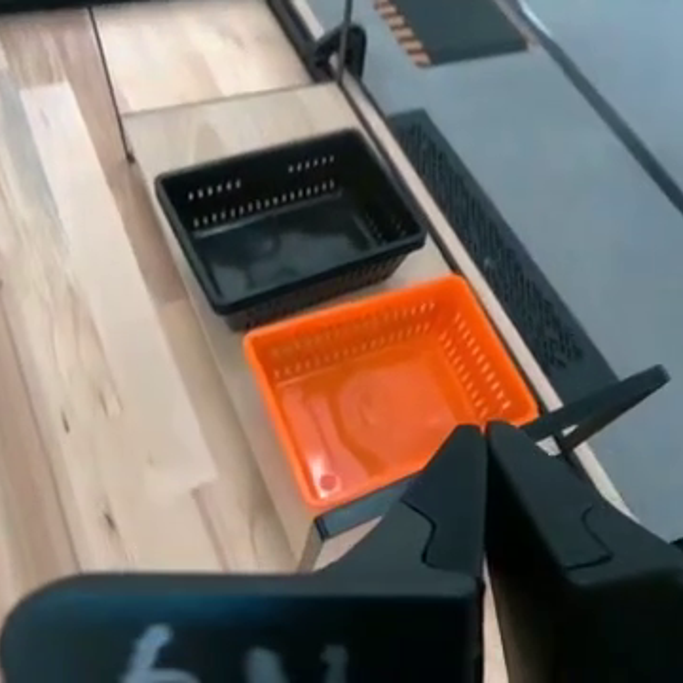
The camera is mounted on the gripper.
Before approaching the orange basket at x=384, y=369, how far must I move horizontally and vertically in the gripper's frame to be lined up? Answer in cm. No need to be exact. 4 centimeters to the left, 11 centimeters down.
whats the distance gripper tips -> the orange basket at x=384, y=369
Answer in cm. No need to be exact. 33 centimeters.
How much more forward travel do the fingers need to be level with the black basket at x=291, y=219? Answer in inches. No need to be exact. 15 inches.
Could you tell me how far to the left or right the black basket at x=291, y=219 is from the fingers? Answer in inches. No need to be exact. 5 inches to the left.
